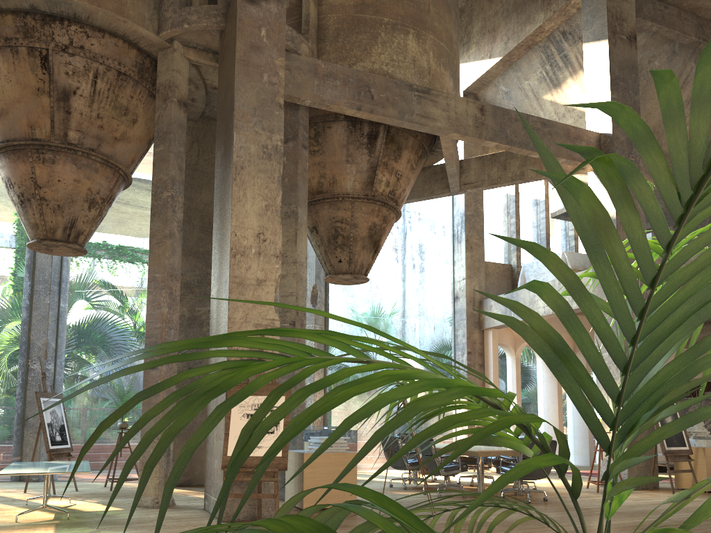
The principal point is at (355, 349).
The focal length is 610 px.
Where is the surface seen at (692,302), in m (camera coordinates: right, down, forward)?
(0.27, -0.04, 0.49)

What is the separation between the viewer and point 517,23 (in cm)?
1346

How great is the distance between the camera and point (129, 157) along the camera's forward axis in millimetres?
9264

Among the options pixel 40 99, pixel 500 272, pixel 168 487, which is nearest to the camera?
pixel 168 487

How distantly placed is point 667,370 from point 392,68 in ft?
32.7

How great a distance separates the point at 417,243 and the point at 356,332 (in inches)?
411

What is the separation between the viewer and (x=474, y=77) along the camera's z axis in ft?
48.9

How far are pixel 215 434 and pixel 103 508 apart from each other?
1.89 metres

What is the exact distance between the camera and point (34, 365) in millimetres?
11169

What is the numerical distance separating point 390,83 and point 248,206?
142 inches

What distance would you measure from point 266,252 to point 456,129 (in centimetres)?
432

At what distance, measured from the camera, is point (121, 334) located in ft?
130

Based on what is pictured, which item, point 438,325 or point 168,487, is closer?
point 168,487

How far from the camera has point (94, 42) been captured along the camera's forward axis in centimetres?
820

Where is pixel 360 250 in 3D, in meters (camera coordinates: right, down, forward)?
(0.09, -1.71, 10.66)

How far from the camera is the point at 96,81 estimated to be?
8.38 m

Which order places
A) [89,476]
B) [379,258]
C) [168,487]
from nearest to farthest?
[168,487]
[89,476]
[379,258]

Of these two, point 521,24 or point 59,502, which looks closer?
point 59,502

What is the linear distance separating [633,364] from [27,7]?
31.3 ft

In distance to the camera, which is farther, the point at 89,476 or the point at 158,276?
the point at 89,476

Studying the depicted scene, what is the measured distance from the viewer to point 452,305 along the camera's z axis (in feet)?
166

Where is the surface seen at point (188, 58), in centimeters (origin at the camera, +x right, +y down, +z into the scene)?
(-241, -419, 879)

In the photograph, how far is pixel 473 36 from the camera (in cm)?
1503
